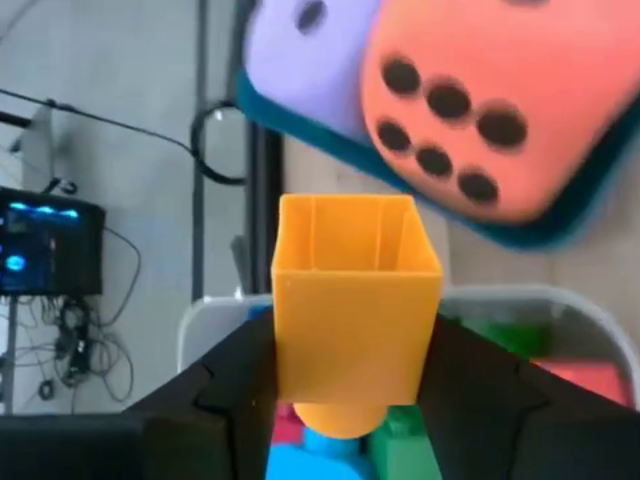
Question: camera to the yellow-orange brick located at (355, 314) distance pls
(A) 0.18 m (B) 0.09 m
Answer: (B)

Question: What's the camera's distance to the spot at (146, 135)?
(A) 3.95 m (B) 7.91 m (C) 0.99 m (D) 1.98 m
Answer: (D)

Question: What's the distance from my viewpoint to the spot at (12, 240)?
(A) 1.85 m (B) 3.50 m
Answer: (A)

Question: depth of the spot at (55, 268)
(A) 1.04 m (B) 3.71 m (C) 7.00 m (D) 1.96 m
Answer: (D)

